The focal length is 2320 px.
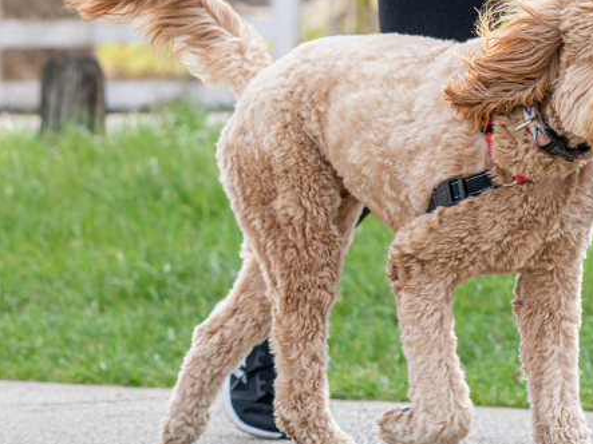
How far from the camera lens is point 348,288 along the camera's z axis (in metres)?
10.0

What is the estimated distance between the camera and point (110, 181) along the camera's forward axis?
40.7ft

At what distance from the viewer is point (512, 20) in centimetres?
496

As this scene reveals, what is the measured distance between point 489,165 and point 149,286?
5282mm

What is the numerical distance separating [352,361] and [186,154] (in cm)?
402

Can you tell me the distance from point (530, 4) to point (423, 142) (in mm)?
497

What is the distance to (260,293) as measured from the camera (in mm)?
6329

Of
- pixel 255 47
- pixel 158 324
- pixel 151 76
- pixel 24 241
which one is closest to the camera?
pixel 255 47

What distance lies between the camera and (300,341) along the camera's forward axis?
5.76 m

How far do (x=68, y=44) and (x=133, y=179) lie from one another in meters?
10.1

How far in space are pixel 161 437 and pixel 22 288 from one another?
14.2 feet

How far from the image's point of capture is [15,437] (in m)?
6.86

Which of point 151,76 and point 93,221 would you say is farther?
point 151,76

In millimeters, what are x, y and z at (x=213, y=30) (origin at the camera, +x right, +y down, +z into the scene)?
(-236, -547, 6602)

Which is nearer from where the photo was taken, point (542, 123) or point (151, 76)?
point (542, 123)

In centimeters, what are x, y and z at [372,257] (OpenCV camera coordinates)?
(34, 16, 1031)

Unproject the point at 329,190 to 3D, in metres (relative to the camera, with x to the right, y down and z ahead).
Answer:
(0.08, -0.08, 5.78)

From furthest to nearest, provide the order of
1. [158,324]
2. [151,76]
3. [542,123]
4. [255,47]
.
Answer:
[151,76] → [158,324] → [255,47] → [542,123]

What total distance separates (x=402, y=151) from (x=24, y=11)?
61.2ft

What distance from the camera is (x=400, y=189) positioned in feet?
17.7

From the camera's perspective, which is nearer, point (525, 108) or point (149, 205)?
point (525, 108)

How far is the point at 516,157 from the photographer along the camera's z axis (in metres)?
5.03

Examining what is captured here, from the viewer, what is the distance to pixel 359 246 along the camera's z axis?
10522 millimetres
